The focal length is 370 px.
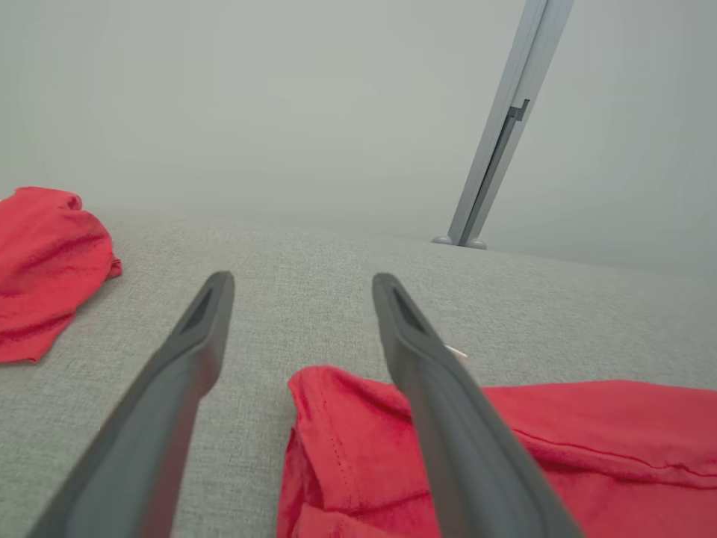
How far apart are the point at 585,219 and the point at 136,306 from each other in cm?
77.4

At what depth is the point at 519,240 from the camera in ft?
2.49

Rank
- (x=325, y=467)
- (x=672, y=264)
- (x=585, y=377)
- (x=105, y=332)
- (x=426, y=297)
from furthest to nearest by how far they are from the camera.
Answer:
1. (x=672, y=264)
2. (x=426, y=297)
3. (x=585, y=377)
4. (x=105, y=332)
5. (x=325, y=467)

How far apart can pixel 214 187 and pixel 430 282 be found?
1.619 feet

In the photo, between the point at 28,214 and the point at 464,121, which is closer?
the point at 28,214

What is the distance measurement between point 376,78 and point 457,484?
2.024ft

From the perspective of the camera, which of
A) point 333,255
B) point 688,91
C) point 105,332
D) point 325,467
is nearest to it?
point 325,467

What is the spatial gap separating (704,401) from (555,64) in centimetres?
53.2

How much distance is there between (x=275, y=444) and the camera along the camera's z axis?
0.603 ft

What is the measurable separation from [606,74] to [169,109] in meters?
0.71

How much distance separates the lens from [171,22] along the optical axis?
0.51 m

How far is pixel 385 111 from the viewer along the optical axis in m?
0.60

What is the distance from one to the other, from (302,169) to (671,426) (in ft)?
1.89

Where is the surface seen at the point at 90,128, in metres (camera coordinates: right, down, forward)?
(-0.479, -0.253, 0.588)

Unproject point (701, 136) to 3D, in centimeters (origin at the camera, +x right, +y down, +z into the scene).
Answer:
(58.3, -22.6, 65.6)

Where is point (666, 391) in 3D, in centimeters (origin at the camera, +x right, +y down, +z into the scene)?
(19.5, 7.8, 24.9)

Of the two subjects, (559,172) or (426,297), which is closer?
(426,297)

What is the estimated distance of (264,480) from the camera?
169mm

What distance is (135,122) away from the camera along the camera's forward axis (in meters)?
0.59

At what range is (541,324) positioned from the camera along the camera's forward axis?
31.3 centimetres

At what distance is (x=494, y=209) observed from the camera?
0.72m

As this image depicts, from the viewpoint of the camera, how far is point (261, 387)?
0.691 feet

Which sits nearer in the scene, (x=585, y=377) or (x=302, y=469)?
(x=302, y=469)
